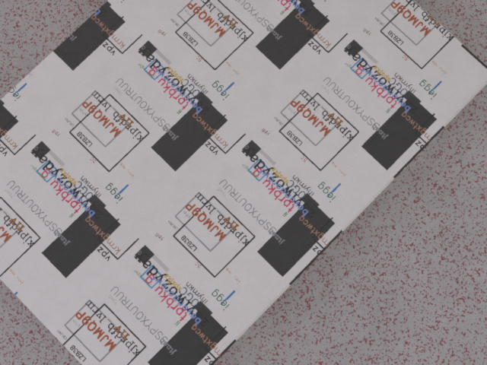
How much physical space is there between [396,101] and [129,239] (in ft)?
0.45

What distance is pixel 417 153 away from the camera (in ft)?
1.27

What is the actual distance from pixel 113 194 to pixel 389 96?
13.5 cm

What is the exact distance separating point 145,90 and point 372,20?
0.11m

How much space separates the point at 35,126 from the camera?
390 millimetres

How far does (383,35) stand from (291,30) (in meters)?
0.04

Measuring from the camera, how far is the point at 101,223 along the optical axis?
15.01 inches

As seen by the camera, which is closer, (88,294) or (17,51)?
(88,294)

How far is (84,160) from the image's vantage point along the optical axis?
0.39m

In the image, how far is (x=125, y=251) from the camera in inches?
14.92

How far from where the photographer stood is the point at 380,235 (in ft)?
1.30

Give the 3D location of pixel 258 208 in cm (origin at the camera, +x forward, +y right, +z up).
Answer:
(38.3, 0.7, -1.2)

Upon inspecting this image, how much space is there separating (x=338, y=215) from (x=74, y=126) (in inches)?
5.03

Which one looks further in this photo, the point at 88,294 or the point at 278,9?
the point at 278,9

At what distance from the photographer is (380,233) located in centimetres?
39.6

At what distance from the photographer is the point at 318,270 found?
39.3cm

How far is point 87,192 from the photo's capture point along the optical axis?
38.4cm

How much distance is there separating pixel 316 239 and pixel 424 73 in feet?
0.31

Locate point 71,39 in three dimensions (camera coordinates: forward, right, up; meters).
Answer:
(0.398, -0.081, 0.067)

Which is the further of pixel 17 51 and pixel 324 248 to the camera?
pixel 17 51

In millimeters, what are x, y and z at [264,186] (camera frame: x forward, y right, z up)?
(384, 10, -2)
